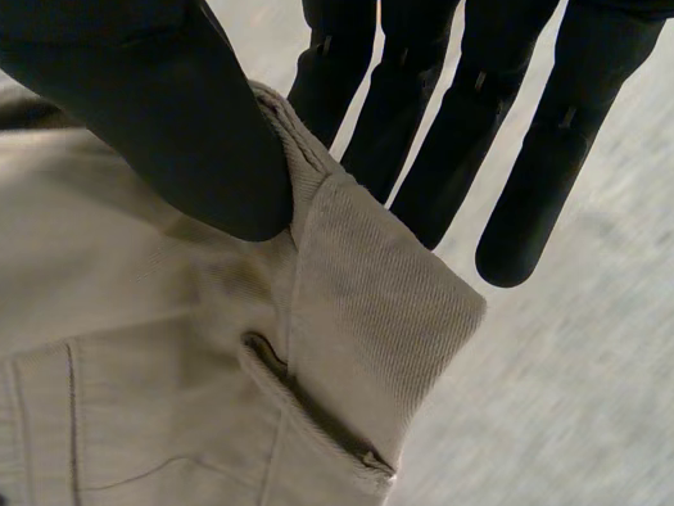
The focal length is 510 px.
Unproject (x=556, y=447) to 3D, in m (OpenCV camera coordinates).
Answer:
(0.251, 0.223, 0.564)

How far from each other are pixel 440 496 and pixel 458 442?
0.218 ft

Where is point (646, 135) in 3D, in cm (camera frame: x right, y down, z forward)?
(36.0, -13.7, 58.1)

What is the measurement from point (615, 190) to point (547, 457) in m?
0.319

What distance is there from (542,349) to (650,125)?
290 millimetres

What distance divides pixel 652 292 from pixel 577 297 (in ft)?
0.268

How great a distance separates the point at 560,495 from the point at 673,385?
0.175m

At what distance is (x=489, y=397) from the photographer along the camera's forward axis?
23.07 inches

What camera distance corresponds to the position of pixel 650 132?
58.0 cm

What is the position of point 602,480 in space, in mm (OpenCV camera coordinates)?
(298, 256, 549)

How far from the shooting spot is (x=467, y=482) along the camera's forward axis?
0.577 metres

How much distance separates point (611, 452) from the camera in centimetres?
55.1

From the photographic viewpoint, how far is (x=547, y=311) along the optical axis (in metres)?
0.583

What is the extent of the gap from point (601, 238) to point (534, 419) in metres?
0.224

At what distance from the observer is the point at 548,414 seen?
1.870 ft

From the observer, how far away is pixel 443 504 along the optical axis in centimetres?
57.9

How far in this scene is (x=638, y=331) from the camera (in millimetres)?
559

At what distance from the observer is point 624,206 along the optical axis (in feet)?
1.896
